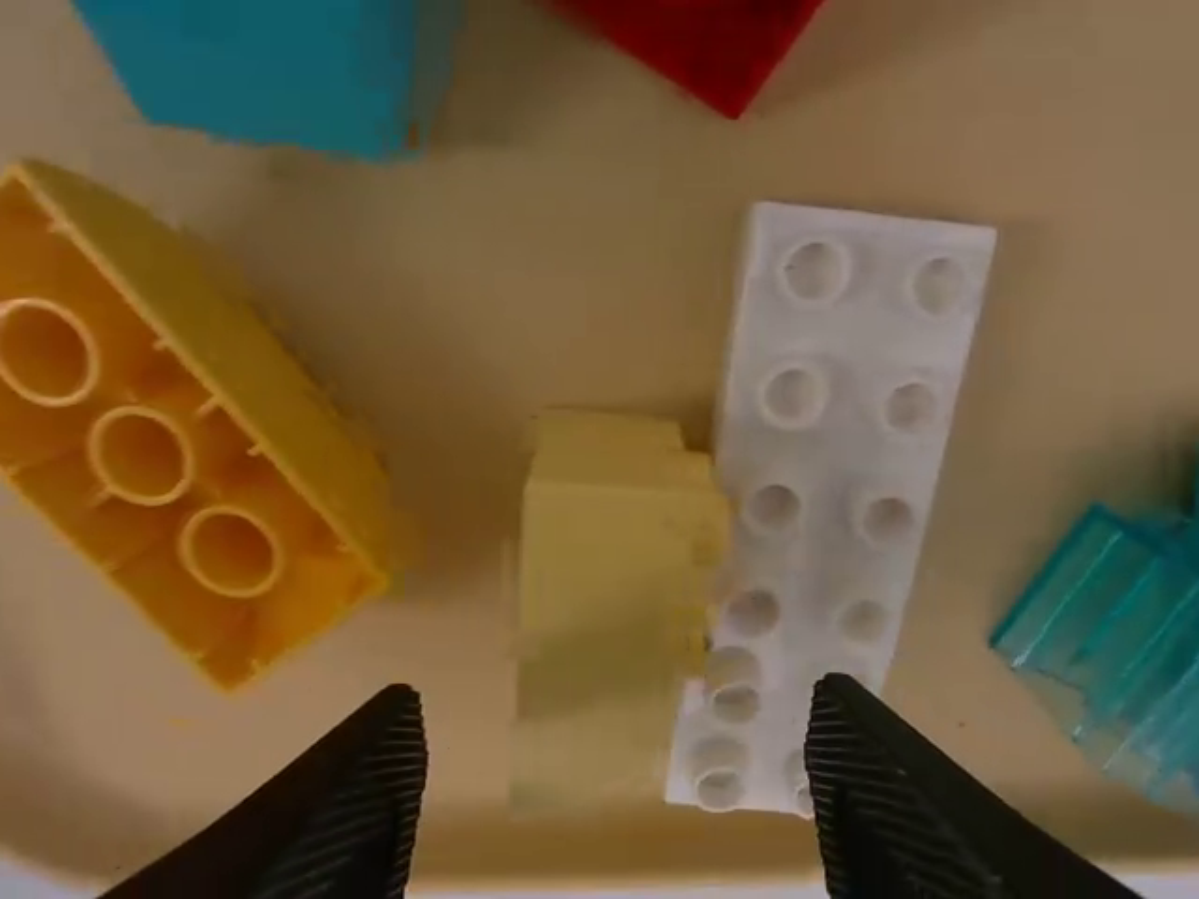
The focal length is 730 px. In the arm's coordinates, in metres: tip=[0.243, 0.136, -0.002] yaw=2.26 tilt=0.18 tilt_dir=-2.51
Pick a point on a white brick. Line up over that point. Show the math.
White brick: pixel (845, 412)
Going straight down, the gripper lands at: (619, 721)
Gap right in the picture ≈ 0.033 m
Gap up in the picture ≈ 0.036 m
Picture right, in the arm's axes = (cos(yaw), sin(yaw)) = (cos(2.26), sin(2.26)) = (-0.636, 0.772)
Picture up, in the arm's axes = (-sin(yaw), cos(yaw)) = (-0.772, -0.636)
Move = gap right × picture right + gap up × picture up = 0.033 × (-0.636, 0.772) + 0.036 × (-0.772, -0.636) = (-0.049, 0.003) m
Goal = tip + move = (0.243, 0.136) + (-0.049, 0.003) = (0.194, 0.139) m
Distance to move = √((-0.049)² + 0.003²) = 0.049 m
Lined up already (within 0.02 m)? 0.049 ≥ 0.02, so no
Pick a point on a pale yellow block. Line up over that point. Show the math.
Pale yellow block: pixel (609, 600)
Going straight down, the gripper lands at: (619, 721)
Gap right in the picture ≈ -0.001 m
Gap up in the picture ≈ 0.018 m
Picture right, in the arm's axes = (cos(yaw), sin(yaw)) = (cos(2.26), sin(2.26)) = (-0.636, 0.772)
Picture up, in the arm's axes = (-sin(yaw), cos(yaw)) = (-0.772, -0.636)
Move = gap right × picture right + gap up × picture up = -0.001 × (-0.636, 0.772) + 0.018 × (-0.772, -0.636) = (-0.013, -0.012) m
Goal = tip + move = (0.243, 0.136) + (-0.013, -0.012) = (0.230, 0.124) m
Distance to move = √((-0.013)² + (-0.012)²) = 0.018 m
Lined up already (within 0.02 m)? 0.018 < 0.02, so yes
